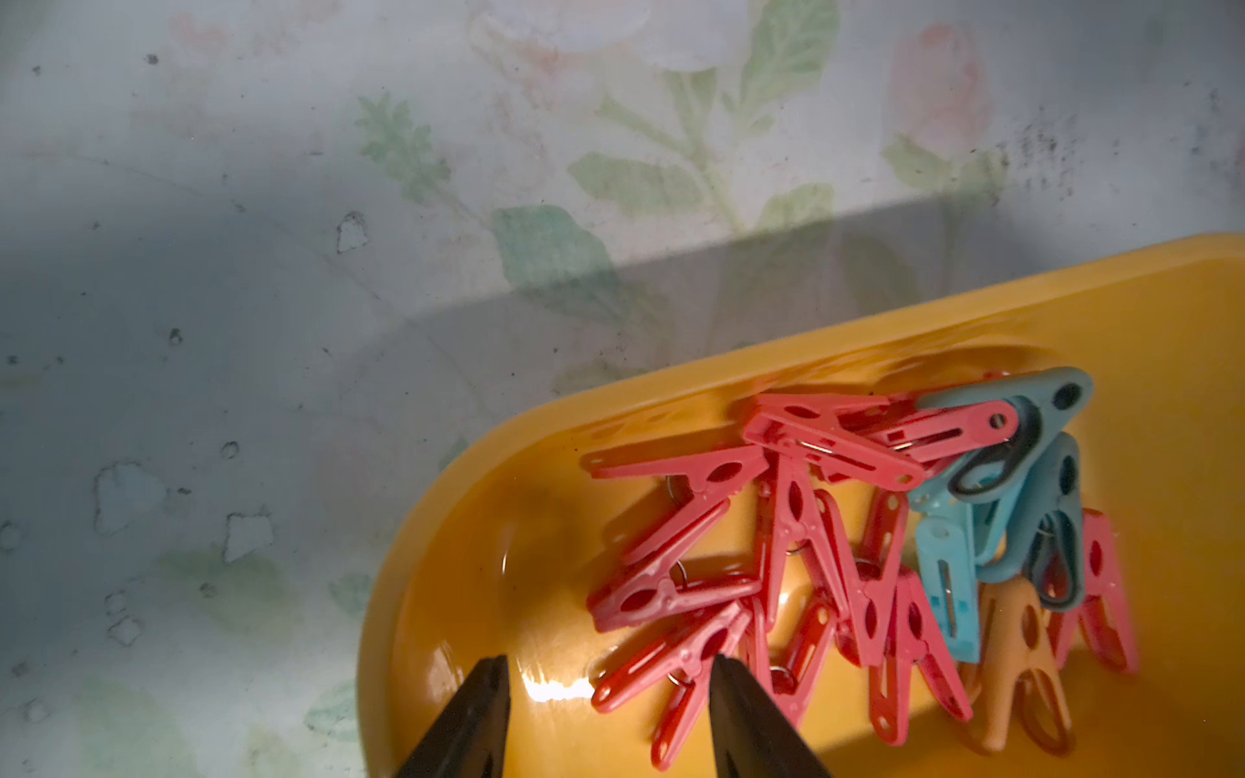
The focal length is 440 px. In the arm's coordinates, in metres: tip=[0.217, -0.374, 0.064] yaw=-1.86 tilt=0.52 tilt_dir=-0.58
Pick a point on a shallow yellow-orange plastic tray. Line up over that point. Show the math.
Shallow yellow-orange plastic tray: at (499, 560)
Spot straight below the gripper: (586, 581)
Offset right in the image ≈ -0.029 m
Offset up in the image ≈ 0.008 m
Image right, in the arm's axes = (cos(yaw), sin(yaw)) = (cos(-1.86), sin(-1.86)) = (-0.285, -0.958)
Image up, in the arm's axes = (-sin(yaw), cos(yaw)) = (0.958, -0.285)
Move = offset right * image right + offset up * image up = -0.029 * (-0.285, -0.958) + 0.008 * (0.958, -0.285) = (0.016, 0.026) m
New position = tip + move = (0.217, -0.374) + (0.016, 0.026) = (0.233, -0.348) m
Distance to move = sqrt(0.016^2 + 0.026^2) = 0.031 m
Lined up before moving (within 0.02 m)? 0.031 >= 0.02, so no
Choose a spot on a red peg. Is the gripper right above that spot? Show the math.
Red peg: at (720, 474)
Spot straight below the gripper: (586, 581)
Offset right in the image ≈ 0.043 m
Offset up in the image ≈ 0.032 m
Image right, in the arm's axes = (cos(yaw), sin(yaw)) = (cos(-1.86), sin(-1.86)) = (-0.285, -0.958)
Image up, in the arm's axes = (-sin(yaw), cos(yaw)) = (0.958, -0.285)
Move = offset right * image right + offset up * image up = 0.043 * (-0.285, -0.958) + 0.032 * (0.958, -0.285) = (0.018, -0.050) m
New position = tip + move = (0.217, -0.374) + (0.018, -0.050) = (0.235, -0.424) m
Distance to move = sqrt(0.018^2 + (-0.050)^2) = 0.053 m
Lined up (within 0.02 m)? 0.053 >= 0.02, so no
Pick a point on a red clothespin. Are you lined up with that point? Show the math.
Red clothespin: at (1104, 609)
Spot straight below the gripper: (586, 581)
Offset right in the image ≈ 0.182 m
Offset up in the image ≈ -0.013 m
Image right, in the arm's axes = (cos(yaw), sin(yaw)) = (cos(-1.86), sin(-1.86)) = (-0.285, -0.958)
Image up, in the arm's axes = (-sin(yaw), cos(yaw)) = (0.958, -0.285)
Move = offset right * image right + offset up * image up = 0.182 * (-0.285, -0.958) + (-0.013) * (0.958, -0.285) = (-0.064, -0.171) m
New position = tip + move = (0.217, -0.374) + (-0.064, -0.171) = (0.153, -0.545) m
Distance to move = sqrt((-0.064)^2 + (-0.171)^2) = 0.183 m
Lined up (within 0.02 m)? 0.183 >= 0.02, so no
